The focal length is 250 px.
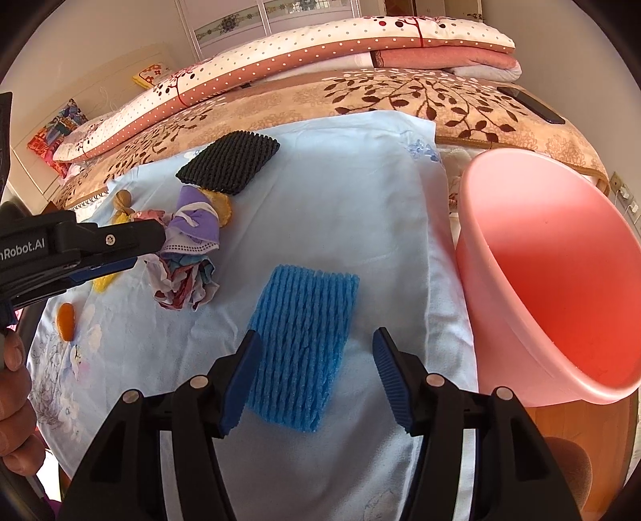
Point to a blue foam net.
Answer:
(301,333)

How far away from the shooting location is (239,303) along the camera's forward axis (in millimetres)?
157

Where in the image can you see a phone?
[533, 104]

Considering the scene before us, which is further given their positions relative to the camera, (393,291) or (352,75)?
(352,75)

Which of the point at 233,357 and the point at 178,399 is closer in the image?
the point at 178,399

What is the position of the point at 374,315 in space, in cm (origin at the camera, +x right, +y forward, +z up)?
(3.1, 13.5, -2.4)

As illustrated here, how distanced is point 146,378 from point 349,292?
155mm

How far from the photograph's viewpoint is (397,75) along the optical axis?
340mm

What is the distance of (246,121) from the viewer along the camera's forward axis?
342 millimetres

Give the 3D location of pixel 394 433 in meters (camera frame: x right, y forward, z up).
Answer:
(0.034, 0.090, -0.072)

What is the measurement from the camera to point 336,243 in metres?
0.171

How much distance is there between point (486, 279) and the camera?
0.334 ft

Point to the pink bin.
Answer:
(561, 281)

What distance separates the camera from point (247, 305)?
0.156 m

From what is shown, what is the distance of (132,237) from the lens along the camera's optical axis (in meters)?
0.098

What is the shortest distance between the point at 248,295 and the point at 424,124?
0.273 m

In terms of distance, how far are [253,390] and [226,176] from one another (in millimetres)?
193

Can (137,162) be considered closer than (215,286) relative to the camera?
No

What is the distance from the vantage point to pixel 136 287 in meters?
0.186

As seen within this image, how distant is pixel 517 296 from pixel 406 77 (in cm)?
45.8
